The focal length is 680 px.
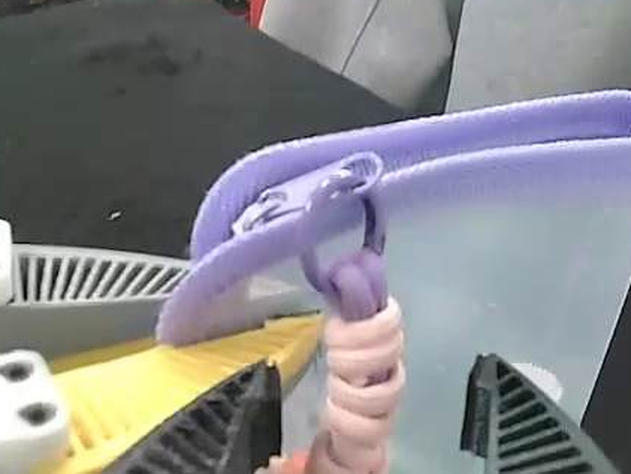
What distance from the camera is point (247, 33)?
0.585 metres

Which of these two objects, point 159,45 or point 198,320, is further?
point 159,45

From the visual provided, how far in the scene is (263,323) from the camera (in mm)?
162

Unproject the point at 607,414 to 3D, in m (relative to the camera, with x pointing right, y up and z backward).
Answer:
(0.145, -0.088, -0.331)

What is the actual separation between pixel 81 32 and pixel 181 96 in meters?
0.122

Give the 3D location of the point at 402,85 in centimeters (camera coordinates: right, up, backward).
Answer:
(8.1, 13.9, -62.9)

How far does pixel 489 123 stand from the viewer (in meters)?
0.173

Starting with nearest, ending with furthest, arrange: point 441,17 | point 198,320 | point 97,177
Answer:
point 198,320 → point 97,177 → point 441,17

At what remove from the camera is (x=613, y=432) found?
32.3 cm

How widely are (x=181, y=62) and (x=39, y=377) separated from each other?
0.452m

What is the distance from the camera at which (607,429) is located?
32.5 cm

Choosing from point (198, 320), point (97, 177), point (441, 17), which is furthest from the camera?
point (441, 17)

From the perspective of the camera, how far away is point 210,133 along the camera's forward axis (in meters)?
0.478

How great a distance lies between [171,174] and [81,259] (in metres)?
0.270

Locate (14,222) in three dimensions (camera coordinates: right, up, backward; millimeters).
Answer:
(-175, 9, -402)

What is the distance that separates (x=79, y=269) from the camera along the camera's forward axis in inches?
6.92

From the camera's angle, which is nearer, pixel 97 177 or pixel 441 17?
pixel 97 177

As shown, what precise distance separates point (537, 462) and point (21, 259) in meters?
0.132

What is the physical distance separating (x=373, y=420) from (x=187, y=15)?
52.7 cm

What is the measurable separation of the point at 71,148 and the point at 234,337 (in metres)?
0.339

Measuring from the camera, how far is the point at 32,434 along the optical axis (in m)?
0.113

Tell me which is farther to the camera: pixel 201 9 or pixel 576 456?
pixel 201 9

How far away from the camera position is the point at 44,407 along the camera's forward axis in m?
0.120
